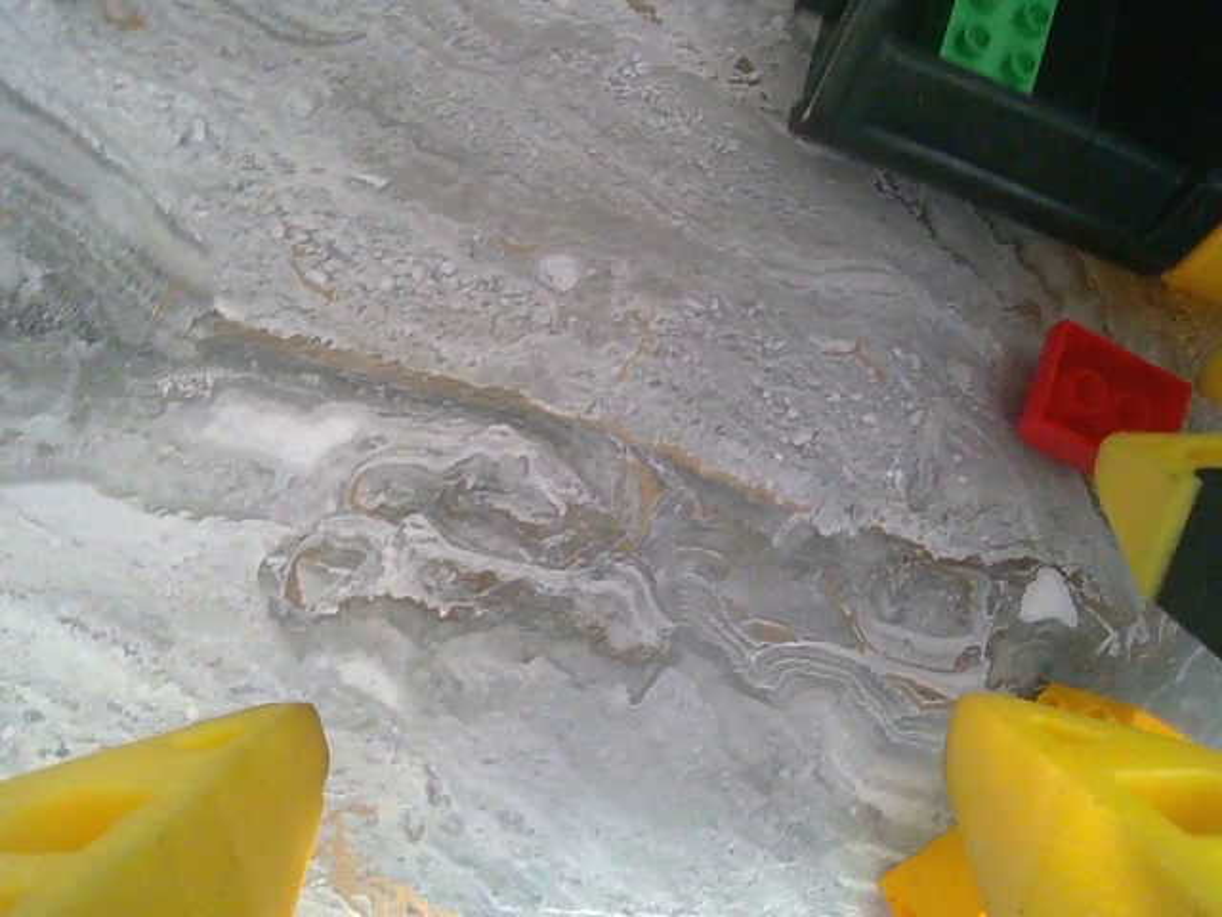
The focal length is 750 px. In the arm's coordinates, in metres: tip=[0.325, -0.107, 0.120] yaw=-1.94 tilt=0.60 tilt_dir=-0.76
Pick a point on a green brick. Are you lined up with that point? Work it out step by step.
Green brick: at (995, 39)
Spot straight below the gripper: (529, 637)
Offset right in the image ~ 0.129 m
Offset up in the image ~ 0.168 m
Image right, in the arm's axes = (cos(yaw), sin(yaw)) = (cos(-1.94), sin(-1.94)) = (-0.361, -0.933)
Image up, in the arm's axes = (-sin(yaw), cos(yaw)) = (0.933, -0.361)
Move = offset right * image right + offset up * image up = 0.129 * (-0.361, -0.933) + 0.168 * (0.933, -0.361) = (0.110, -0.181) m
Goal = tip + move = (0.325, -0.107) + (0.110, -0.181) = (0.435, -0.288) m
Distance to move = sqrt(0.110**2 + (-0.181)**2) = 0.212 m
Lined up (within 0.02 m)? 0.212 >= 0.02, so no
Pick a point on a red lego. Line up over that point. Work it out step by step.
Red lego: at (1096, 390)
Spot straight below the gripper: (529, 637)
Offset right in the image ~ 0.160 m
Offset up in the image ~ 0.067 m
Image right, in the arm's axes = (cos(yaw), sin(yaw)) = (cos(-1.94), sin(-1.94)) = (-0.361, -0.933)
Image up, in the arm's axes = (-sin(yaw), cos(yaw)) = (0.933, -0.361)
Move = offset right * image right + offset up * image up = 0.160 * (-0.361, -0.933) + 0.067 * (0.933, -0.361) = (0.005, -0.173) m
Goal = tip + move = (0.325, -0.107) + (0.005, -0.173) = (0.330, -0.280) m
Distance to move = sqrt(0.005**2 + (-0.173)**2) = 0.173 m
Lined up to begin with (within 0.02 m)? 0.173 >= 0.02, so no
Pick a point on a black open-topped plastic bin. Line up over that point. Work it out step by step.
Black open-topped plastic bin: at (1104, 161)
Spot straight below the gripper: (529, 637)
Offset right in the image ~ 0.151 m
Offset up in the image ~ 0.127 m
Image right, in the arm's axes = (cos(yaw), sin(yaw)) = (cos(-1.94), sin(-1.94)) = (-0.361, -0.933)
Image up, in the arm's axes = (-sin(yaw), cos(yaw)) = (0.933, -0.361)
Move = offset right * image right + offset up * image up = 0.151 * (-0.361, -0.933) + 0.127 * (0.933, -0.361) = (0.064, -0.187) m
Goal = tip + move = (0.325, -0.107) + (0.064, -0.187) = (0.389, -0.294) m
Distance to move = sqrt(0.064**2 + (-0.187)**2) = 0.198 m
Lined up to begin with (within 0.02 m)? 0.198 >= 0.02, so no
